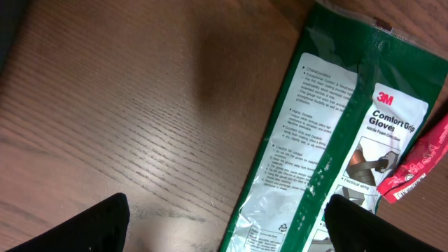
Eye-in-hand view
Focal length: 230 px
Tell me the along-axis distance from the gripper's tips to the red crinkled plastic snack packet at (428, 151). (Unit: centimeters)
Roughly 10.1 cm ahead of the tips.

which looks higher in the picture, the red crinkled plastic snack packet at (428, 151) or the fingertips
In the picture, the red crinkled plastic snack packet at (428, 151) appears higher than the fingertips.

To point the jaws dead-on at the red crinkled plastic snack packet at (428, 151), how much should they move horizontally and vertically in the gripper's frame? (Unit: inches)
Shift 7.2 in right and 1.4 in down.

